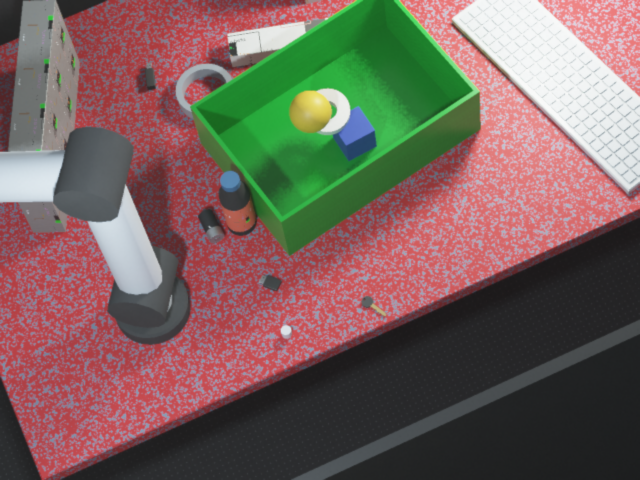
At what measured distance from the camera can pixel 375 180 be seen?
2.951 meters

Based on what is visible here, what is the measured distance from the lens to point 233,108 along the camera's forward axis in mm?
3043

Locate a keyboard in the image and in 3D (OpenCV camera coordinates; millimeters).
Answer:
(561, 80), at (394, -261, 3049)

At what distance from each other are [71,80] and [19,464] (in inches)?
33.87

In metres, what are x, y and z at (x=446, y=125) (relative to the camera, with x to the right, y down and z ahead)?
(0.200, -0.181, 2.955)

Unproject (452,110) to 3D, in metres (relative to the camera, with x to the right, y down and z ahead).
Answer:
(0.208, -0.203, 2.928)

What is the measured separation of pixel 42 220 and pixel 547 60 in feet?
2.833

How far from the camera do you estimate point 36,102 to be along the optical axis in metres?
2.916

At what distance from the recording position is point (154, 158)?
10.083 ft

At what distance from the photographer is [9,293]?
2986mm

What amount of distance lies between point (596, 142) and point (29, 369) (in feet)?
3.181

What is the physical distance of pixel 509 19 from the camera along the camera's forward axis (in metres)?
3.111

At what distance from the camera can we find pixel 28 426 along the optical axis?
288.1 centimetres

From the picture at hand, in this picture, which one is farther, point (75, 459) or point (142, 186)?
point (142, 186)

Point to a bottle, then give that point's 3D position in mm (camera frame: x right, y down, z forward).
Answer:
(236, 204), at (-130, -55, 2902)

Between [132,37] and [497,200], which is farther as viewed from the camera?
[132,37]

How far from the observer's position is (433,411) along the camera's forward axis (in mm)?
3552

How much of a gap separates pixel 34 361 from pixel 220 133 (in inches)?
19.16

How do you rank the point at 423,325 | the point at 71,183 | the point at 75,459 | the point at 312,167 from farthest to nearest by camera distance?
the point at 423,325
the point at 312,167
the point at 75,459
the point at 71,183
